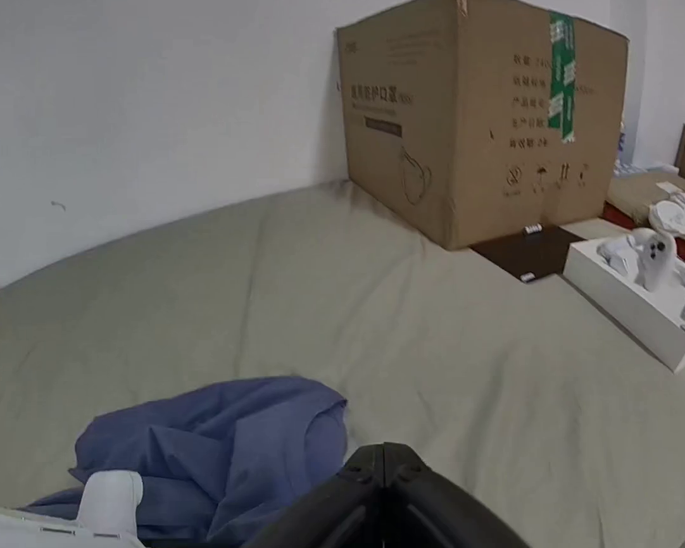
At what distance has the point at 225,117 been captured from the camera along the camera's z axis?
95.8 cm

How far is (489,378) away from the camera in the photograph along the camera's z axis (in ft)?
1.317

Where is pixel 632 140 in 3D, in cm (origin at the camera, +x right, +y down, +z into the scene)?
(143.6, -72.0, 134.5)

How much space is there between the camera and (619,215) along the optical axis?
0.758 m

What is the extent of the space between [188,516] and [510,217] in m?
0.745

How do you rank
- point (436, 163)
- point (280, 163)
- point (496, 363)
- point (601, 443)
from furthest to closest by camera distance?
point (280, 163)
point (436, 163)
point (496, 363)
point (601, 443)

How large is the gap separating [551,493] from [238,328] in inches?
18.53

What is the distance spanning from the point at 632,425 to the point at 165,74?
1.228 metres

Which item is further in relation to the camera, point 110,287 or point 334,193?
point 334,193

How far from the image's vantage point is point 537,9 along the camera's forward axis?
0.486 meters

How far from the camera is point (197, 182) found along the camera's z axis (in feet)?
3.325

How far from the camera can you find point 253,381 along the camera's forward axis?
1.374ft

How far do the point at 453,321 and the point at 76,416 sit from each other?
1.863 ft

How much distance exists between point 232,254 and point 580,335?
0.678m

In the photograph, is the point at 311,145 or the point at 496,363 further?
the point at 311,145

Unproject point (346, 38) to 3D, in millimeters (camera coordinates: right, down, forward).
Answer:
(-4, -673, 892)

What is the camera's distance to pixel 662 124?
137.4 cm

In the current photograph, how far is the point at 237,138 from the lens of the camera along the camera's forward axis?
0.999 m

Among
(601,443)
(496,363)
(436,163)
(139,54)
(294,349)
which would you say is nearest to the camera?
(601,443)

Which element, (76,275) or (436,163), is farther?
(76,275)

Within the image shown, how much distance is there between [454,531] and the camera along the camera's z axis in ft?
0.192

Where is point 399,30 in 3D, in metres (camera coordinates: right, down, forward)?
(0.104, -0.513, 0.639)

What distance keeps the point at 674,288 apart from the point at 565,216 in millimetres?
365
